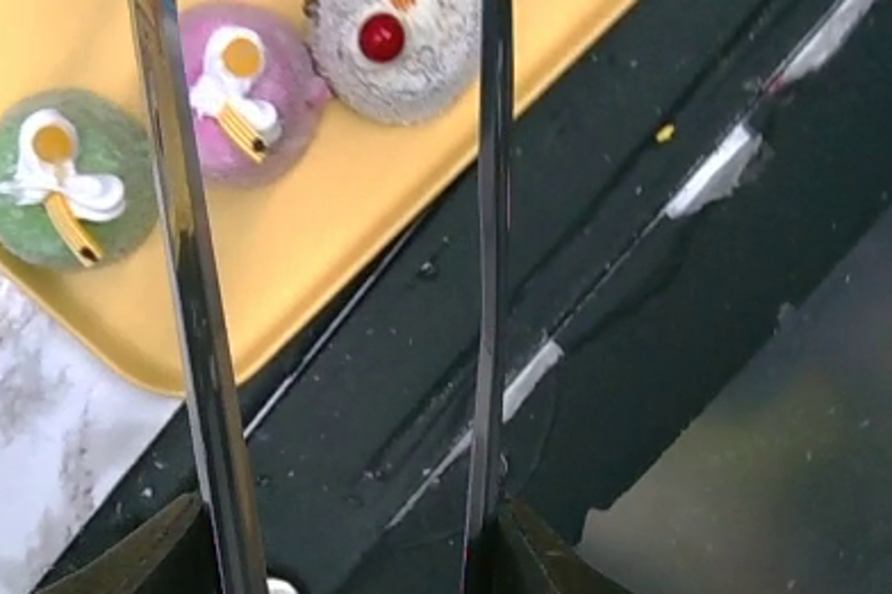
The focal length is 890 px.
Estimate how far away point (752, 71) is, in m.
0.295
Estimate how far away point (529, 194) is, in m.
0.304
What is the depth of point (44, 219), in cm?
26.3
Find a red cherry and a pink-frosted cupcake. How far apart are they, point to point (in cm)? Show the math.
Red cherry: pixel (381, 33), depth ≈ 24.5 cm
Pink-frosted cupcake: pixel (255, 89), depth ≈ 25.5 cm
Offset in the image plane ≈ 3.8 cm
Depth offset = 25.5 - 24.5 = 1.0 cm
Distance = sqrt(offset in the image plane^2 + depth offset^2) = sqrt(3.8^2 + 1.0^2) = 3.9 cm
